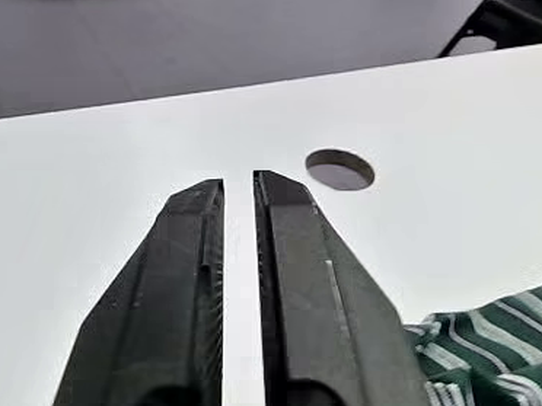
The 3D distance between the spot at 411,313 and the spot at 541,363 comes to 6.0 centimeters.
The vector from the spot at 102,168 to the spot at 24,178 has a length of 5.6 centimeters.
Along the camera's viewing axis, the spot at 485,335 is 24.5 centimeters out.
